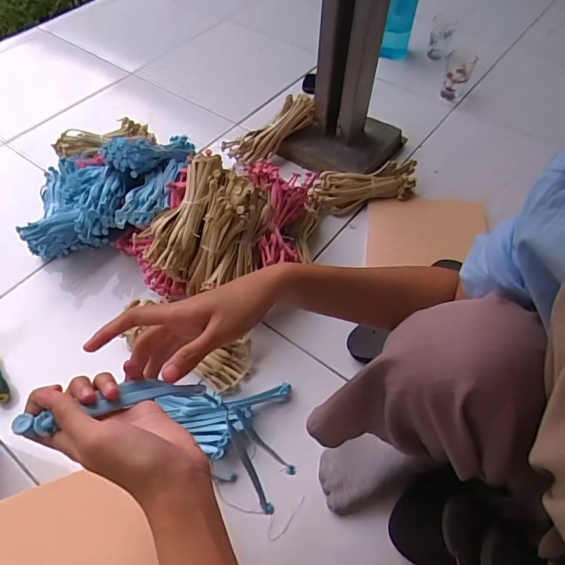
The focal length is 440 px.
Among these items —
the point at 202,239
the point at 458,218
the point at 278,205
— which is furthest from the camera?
the point at 458,218

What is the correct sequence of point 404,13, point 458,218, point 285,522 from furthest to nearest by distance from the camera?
point 404,13, point 458,218, point 285,522

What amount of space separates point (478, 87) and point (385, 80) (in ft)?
0.741

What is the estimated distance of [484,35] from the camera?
1.170 meters

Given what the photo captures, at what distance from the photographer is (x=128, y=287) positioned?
893mm

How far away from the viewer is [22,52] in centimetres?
137.2

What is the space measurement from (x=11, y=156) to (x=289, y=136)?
649mm

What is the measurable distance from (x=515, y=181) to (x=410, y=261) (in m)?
0.273

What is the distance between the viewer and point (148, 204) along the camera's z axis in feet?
2.338

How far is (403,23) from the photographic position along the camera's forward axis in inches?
44.69

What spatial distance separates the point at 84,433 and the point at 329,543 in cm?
44.6

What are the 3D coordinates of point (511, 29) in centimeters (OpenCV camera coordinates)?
(62.9, -69.3, 119.3)

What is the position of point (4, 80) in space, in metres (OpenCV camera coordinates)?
(-0.917, -0.666, 1.437)

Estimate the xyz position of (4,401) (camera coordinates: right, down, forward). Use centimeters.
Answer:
(-42.3, 18.1, 66.2)

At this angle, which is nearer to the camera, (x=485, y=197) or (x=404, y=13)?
(x=485, y=197)

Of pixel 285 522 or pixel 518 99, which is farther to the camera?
pixel 518 99

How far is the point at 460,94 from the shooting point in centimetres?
106.6

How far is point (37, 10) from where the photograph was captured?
174.7 cm

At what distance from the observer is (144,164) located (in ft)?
2.503

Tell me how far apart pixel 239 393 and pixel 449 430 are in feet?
1.373

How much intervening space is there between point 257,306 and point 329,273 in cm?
7.7

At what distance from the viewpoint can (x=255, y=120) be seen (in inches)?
42.99
